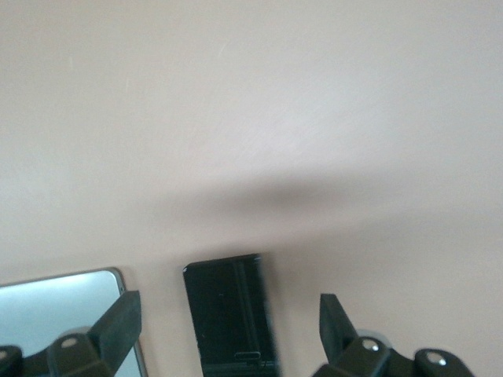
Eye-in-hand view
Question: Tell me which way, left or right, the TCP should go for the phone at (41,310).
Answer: Left

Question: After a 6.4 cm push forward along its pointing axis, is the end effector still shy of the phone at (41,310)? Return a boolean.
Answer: True

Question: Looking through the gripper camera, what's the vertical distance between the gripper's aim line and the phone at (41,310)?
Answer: Down by 7 cm

